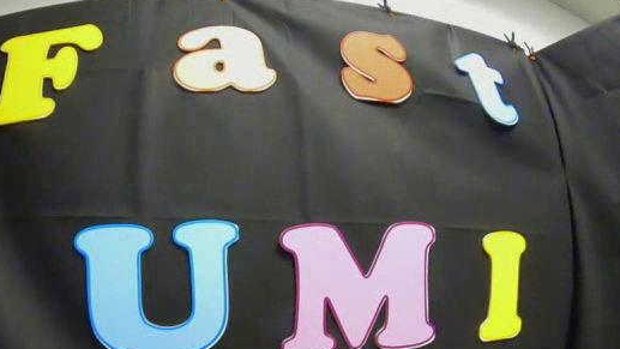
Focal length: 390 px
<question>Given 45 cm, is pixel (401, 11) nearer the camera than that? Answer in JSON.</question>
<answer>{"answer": false}</answer>
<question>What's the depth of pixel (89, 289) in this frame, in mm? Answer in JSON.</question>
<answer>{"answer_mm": 612}</answer>
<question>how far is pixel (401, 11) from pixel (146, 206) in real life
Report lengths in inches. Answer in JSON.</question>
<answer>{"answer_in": 39.7}</answer>
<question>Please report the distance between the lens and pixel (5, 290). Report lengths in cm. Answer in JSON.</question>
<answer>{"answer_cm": 55.3}</answer>
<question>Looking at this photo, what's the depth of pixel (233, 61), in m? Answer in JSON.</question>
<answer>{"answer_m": 0.889}</answer>
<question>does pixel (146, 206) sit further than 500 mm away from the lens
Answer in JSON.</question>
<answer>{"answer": true}</answer>
